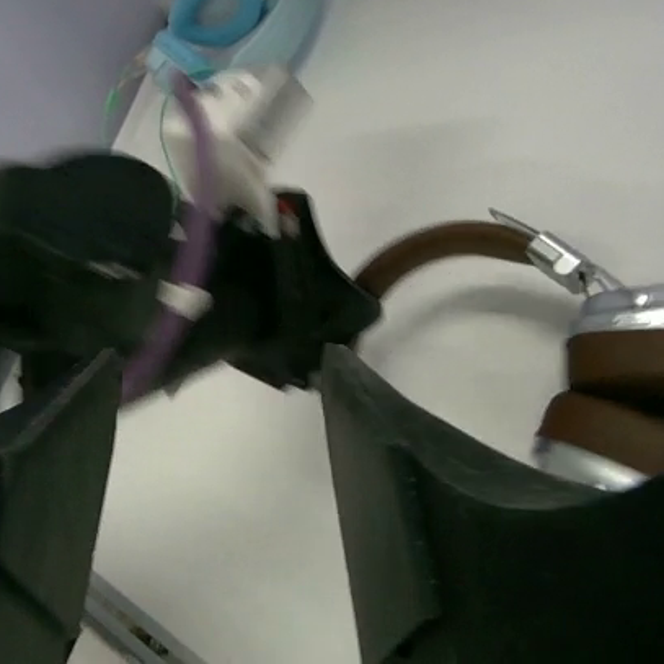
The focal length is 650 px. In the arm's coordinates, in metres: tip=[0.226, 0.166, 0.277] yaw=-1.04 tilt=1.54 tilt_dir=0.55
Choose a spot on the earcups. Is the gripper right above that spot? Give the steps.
Earcups: at (632, 372)
Where the gripper would land: (593, 566)
Offset right in the image ≈ 0.056 m
Offset up in the image ≈ 0.055 m
Image right, in the arm's axes = (cos(yaw), sin(yaw)) = (cos(-1.04), sin(-1.04)) = (0.506, -0.862)
Image up, in the arm's axes = (-sin(yaw), cos(yaw)) = (0.862, 0.506)
Move = offset right × image right + offset up × image up = 0.056 × (0.506, -0.862) + 0.055 × (0.862, 0.506) = (0.076, -0.020) m
New position = tip + move = (0.226, 0.166) + (0.076, -0.020) = (0.302, 0.146) m
Distance to move = √(0.076² + (-0.020)²) = 0.079 m
Lined up (within 0.02 m)? 0.079 ≥ 0.02, so no
